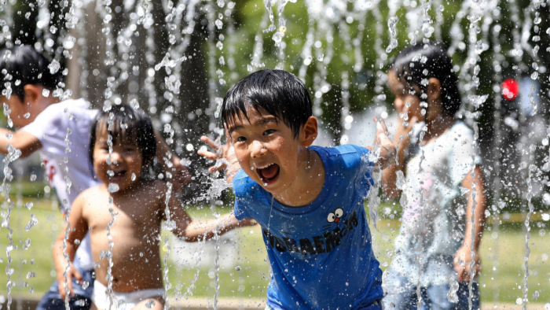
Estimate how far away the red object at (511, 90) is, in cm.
992.2
